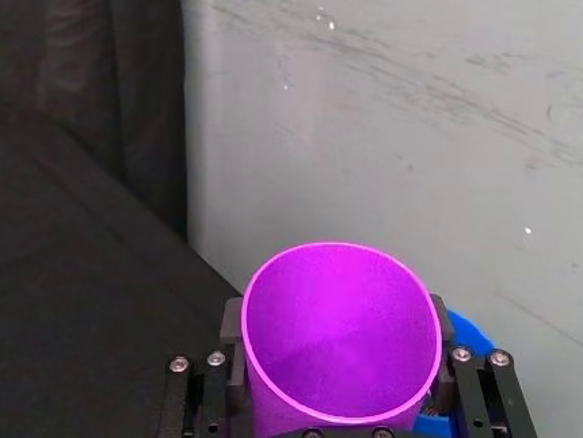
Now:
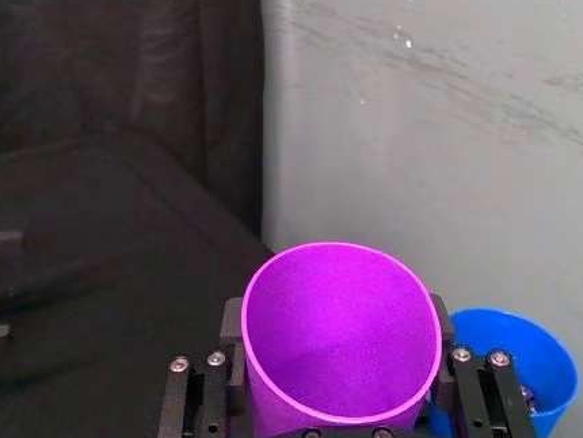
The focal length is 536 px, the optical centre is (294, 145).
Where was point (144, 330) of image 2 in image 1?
[41, 340]
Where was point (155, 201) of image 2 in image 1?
[60, 197]
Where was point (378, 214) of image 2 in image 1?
[306, 204]
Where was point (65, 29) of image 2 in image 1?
out of view
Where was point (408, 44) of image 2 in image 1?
[331, 26]
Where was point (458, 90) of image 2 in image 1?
[382, 72]
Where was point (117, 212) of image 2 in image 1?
[16, 210]
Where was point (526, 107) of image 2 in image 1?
[449, 88]
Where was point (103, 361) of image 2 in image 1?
out of view
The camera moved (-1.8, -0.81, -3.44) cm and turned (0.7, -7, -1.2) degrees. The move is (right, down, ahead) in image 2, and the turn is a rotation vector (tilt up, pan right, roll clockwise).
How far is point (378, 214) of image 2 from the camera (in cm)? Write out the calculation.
Match in image 1: (306, 204)
Lens distortion: small
Corrected for the turn = (306, 204) rotated by (-0.7, 7, 1.2) degrees = (371, 212)
Shift in x = 371 − 378 = -7 px, too small to triangulate
Depth ≈ 86.2 cm
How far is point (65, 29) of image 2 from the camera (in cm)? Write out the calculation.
Match in image 1: out of view, so can't triangulate
Depth ≈ 77.9 cm
